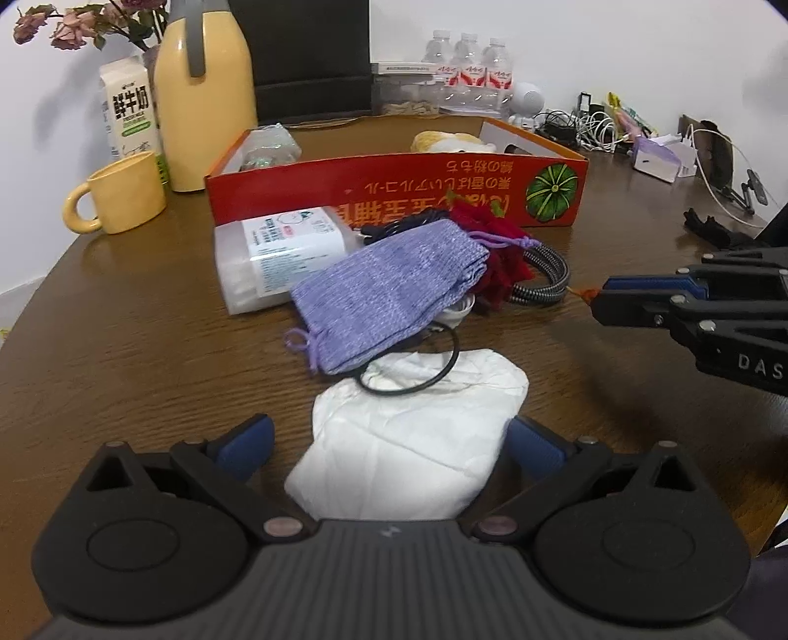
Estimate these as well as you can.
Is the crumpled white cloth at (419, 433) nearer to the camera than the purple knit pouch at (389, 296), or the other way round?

The crumpled white cloth

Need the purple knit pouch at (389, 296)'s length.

9.6 centimetres

